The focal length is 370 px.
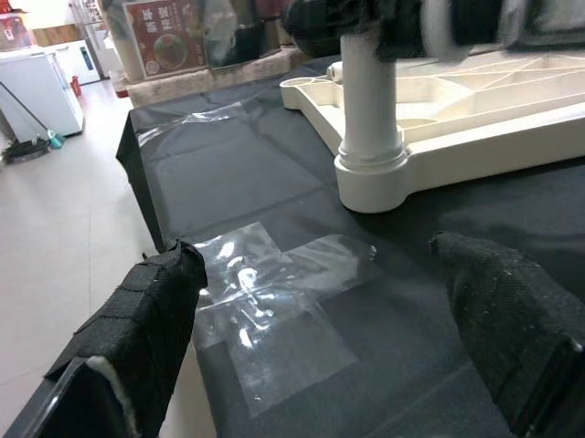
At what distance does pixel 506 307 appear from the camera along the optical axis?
71 millimetres

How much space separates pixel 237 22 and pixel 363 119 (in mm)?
945

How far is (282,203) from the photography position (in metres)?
0.315

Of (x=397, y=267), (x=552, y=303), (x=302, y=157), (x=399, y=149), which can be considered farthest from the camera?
(x=302, y=157)

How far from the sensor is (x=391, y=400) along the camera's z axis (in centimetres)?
15.5

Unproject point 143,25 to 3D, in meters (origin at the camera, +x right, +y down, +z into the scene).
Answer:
(-0.391, -0.505, 0.956)

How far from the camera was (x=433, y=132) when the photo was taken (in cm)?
30.7

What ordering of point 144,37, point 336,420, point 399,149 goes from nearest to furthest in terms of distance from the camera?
1. point 336,420
2. point 399,149
3. point 144,37

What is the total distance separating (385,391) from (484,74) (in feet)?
1.349

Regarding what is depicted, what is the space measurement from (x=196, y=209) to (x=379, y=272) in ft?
0.587

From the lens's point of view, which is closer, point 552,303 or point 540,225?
point 552,303

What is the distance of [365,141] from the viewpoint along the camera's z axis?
10.01 inches

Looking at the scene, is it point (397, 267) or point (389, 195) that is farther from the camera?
point (389, 195)

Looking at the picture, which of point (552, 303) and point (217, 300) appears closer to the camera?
point (552, 303)

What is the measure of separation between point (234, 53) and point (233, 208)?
34.50 inches

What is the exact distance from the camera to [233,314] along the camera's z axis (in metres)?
0.212

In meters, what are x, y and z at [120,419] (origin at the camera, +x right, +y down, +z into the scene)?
(-0.030, 0.034, 0.064)

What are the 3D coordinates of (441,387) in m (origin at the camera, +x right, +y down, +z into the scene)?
(0.061, 0.070, 0.156)

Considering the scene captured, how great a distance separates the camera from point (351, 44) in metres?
0.220

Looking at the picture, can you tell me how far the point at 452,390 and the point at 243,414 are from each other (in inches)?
3.50

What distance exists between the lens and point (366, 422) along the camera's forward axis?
0.148 metres

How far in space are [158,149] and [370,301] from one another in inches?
15.04

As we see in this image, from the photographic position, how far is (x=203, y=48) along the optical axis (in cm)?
102.5
